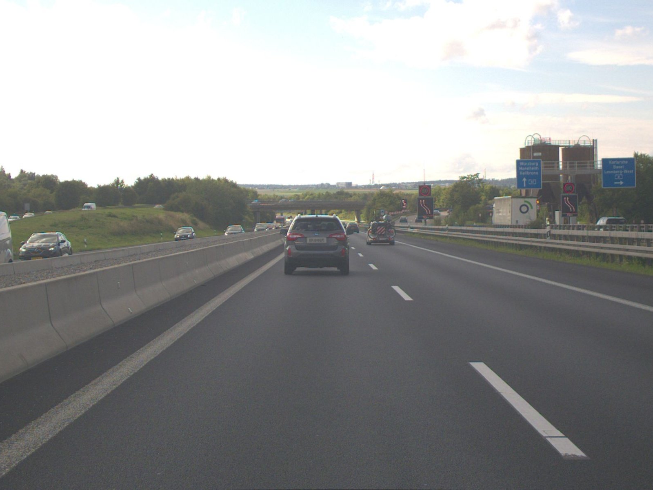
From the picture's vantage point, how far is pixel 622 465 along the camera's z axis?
873 cm

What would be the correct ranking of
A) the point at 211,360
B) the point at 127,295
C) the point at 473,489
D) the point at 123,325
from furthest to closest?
1. the point at 127,295
2. the point at 123,325
3. the point at 211,360
4. the point at 473,489

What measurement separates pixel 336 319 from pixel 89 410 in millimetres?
10476

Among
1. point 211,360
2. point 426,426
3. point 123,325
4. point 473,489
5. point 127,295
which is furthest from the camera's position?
point 127,295

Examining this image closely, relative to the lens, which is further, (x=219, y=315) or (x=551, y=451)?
(x=219, y=315)

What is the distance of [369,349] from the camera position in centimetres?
1656

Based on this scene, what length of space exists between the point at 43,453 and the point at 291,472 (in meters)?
1.78

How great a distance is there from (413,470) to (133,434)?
242 centimetres

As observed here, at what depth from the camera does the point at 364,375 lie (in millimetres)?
13680

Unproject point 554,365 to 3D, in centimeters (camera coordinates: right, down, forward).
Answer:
(241, 127, 1480)

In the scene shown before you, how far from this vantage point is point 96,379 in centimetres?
1344

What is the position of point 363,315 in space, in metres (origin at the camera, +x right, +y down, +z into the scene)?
(0.60, 1.12, 22.57)

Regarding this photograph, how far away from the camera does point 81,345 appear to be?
53.3 ft

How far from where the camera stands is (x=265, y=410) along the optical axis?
37.1 ft

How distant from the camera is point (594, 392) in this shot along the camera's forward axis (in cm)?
1251

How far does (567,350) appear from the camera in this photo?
16454mm

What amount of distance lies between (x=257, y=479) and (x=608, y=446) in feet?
8.47

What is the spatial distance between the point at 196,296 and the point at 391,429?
17.2 metres

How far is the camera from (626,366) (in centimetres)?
1462

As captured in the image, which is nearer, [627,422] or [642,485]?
[642,485]

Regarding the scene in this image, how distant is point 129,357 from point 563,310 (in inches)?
389

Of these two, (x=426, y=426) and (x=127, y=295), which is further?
(x=127, y=295)

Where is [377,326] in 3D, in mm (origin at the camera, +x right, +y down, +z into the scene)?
(733, 1159, 20006)
